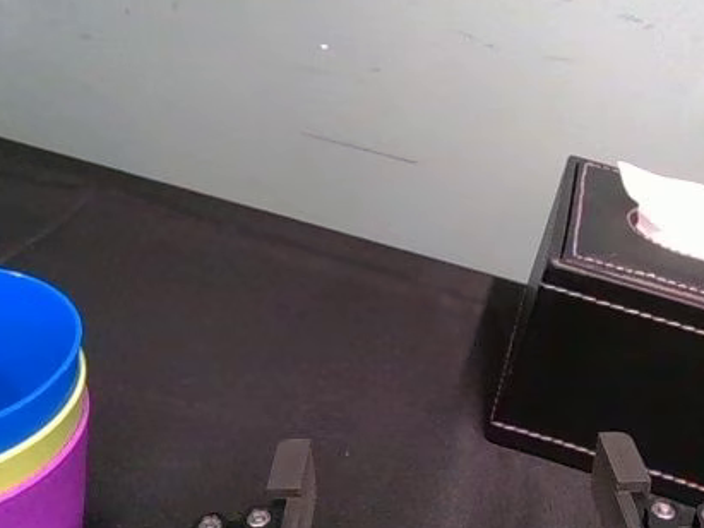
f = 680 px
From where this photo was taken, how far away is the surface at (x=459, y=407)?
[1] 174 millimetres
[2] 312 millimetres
[2]
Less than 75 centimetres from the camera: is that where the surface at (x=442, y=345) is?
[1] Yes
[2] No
[1]
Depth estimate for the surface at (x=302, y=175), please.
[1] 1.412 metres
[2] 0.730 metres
[2]
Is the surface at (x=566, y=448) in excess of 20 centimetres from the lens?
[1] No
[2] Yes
[2]
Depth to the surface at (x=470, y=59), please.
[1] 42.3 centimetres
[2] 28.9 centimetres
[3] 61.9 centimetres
[3]
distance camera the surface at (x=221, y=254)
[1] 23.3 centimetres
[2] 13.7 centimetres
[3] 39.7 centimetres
[3]
